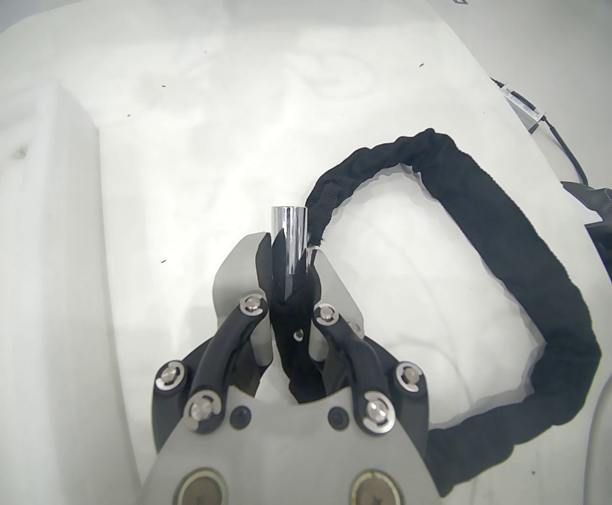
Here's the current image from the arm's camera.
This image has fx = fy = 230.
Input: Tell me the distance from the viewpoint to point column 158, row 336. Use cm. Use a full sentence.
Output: Along the camera's viewing axis, point column 158, row 336 is 13.3cm out.
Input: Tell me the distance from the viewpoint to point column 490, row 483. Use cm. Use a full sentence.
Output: Along the camera's viewing axis, point column 490, row 483 is 11.3cm out.
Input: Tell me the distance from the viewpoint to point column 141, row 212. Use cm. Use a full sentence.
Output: Along the camera's viewing axis, point column 141, row 212 is 16.0cm out.
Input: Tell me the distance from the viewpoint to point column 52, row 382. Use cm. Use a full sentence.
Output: Along the camera's viewing axis, point column 52, row 382 is 9.2cm out.
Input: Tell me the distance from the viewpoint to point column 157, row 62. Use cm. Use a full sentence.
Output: Along the camera's viewing axis, point column 157, row 62 is 21.6cm out.
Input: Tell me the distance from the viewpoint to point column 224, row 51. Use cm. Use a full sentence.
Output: Along the camera's viewing axis, point column 224, row 51 is 22.3cm out.
